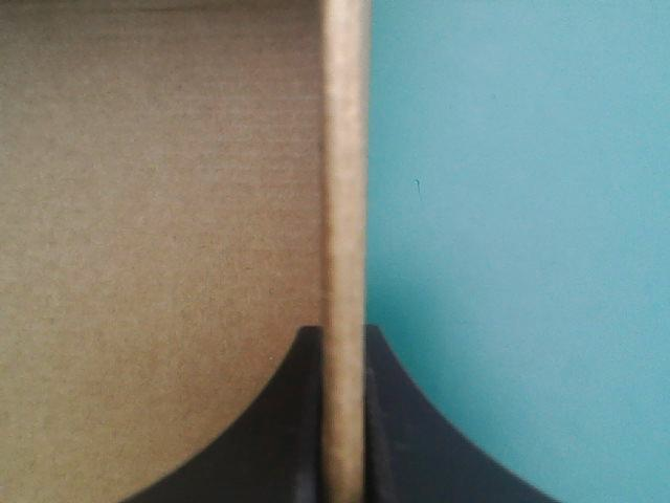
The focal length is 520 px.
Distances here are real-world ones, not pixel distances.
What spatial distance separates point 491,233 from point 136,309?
0.837ft

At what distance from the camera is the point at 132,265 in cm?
17.9

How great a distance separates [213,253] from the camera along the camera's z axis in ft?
0.573

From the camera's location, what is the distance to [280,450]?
0.071m

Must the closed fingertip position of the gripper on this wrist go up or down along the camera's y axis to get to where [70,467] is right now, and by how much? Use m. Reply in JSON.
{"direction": "down", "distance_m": 0.055}

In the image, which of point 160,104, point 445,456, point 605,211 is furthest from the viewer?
point 605,211

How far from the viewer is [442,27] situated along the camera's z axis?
415 millimetres

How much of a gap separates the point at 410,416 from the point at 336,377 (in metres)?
0.013

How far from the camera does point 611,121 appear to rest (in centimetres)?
36.5

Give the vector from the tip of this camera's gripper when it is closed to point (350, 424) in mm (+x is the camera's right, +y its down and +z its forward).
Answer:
(1, -1, -39)

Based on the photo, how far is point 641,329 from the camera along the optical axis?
32.5 centimetres

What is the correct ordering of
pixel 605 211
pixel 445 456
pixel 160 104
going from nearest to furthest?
pixel 445 456 < pixel 160 104 < pixel 605 211

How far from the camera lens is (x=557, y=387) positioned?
32.5 centimetres

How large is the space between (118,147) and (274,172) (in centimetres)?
5.4

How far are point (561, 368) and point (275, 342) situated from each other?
0.230m

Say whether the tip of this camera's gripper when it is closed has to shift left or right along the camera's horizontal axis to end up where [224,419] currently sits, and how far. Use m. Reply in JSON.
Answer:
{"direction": "left", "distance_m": 0.039}

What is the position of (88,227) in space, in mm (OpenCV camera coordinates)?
(-85, 0, 180)

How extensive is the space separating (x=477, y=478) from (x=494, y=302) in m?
0.298

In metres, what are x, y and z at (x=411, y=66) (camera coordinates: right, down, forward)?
(0.062, -0.128, 0.414)

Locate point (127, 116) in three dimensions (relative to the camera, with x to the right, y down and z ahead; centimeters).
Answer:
(-6.9, -3.7, 17.4)

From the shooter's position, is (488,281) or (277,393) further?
(488,281)

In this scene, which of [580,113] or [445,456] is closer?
[445,456]

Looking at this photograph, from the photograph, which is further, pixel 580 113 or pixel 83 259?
pixel 580 113

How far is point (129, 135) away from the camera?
17.4cm

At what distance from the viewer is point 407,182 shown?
38.7 centimetres

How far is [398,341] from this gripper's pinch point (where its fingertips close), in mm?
242

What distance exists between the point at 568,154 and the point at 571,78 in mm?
60
